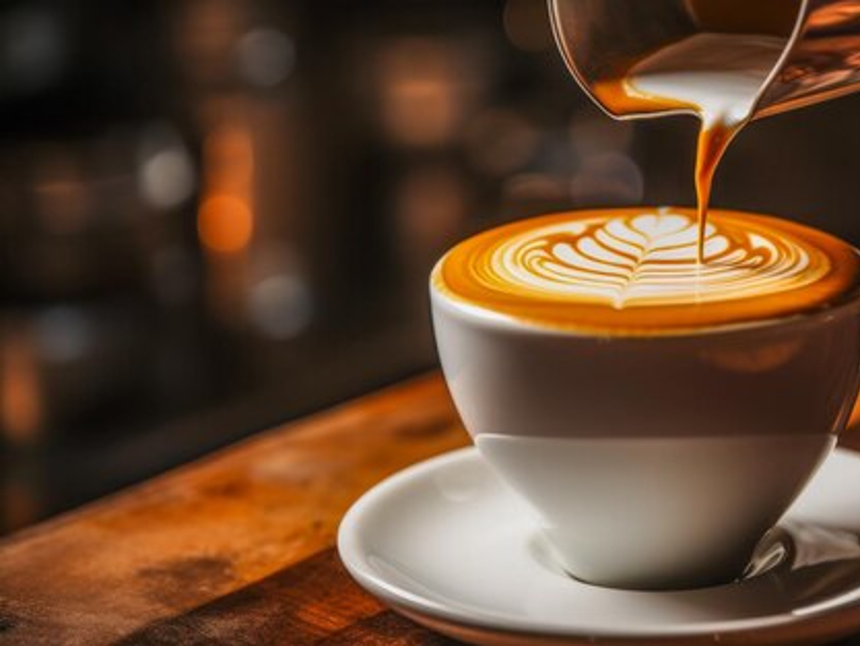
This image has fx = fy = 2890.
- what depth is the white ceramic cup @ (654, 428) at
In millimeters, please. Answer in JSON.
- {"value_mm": 613}
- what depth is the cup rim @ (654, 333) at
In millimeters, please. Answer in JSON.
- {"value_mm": 604}
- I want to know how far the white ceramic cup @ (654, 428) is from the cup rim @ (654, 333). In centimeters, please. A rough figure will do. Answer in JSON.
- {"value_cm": 2}
